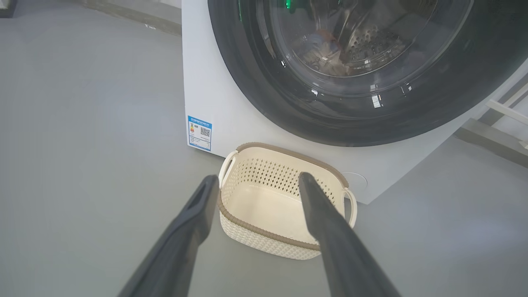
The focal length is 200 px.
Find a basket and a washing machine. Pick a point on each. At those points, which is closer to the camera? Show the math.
Basket: pixel (262, 221), depth: about 49.4 cm
Washing machine: pixel (345, 81), depth: about 39.6 cm
Compare the depths: 39.6 < 49.4
Closer: washing machine
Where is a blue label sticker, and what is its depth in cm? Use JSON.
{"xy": [200, 128], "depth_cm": 52.2}
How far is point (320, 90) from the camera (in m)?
0.388
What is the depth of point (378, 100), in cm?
36.4
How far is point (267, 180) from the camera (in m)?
0.552
